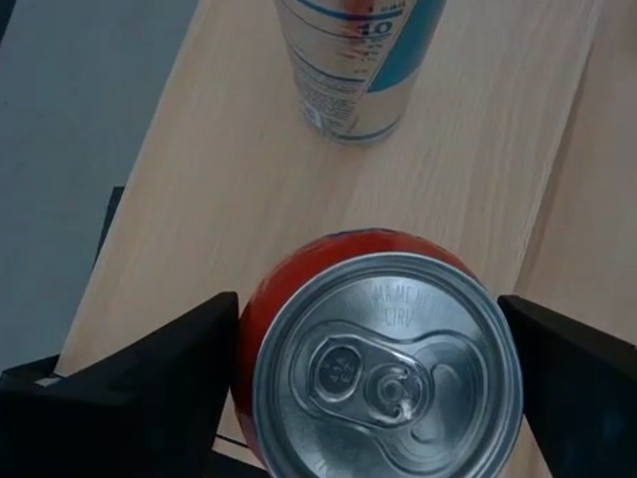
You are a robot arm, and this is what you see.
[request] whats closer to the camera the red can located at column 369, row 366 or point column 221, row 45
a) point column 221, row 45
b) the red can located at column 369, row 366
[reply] b
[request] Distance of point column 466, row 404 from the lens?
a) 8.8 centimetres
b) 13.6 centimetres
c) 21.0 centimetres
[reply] a
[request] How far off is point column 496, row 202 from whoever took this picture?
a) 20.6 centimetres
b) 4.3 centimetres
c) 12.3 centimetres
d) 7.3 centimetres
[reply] a
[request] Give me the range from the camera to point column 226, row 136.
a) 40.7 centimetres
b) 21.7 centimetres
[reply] b
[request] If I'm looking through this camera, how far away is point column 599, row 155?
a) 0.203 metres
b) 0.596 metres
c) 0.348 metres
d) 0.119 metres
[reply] c
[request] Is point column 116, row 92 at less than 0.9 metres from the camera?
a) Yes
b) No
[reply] b
